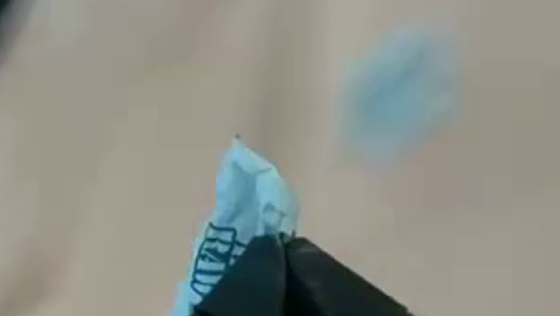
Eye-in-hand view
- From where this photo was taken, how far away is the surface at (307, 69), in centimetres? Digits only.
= 29.8
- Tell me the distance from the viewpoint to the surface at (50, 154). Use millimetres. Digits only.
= 283
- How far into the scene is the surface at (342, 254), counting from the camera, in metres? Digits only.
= 0.231
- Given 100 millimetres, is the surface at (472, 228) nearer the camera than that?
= No.
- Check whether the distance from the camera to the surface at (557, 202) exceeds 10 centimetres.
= Yes.
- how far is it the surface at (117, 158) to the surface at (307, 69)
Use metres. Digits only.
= 0.102
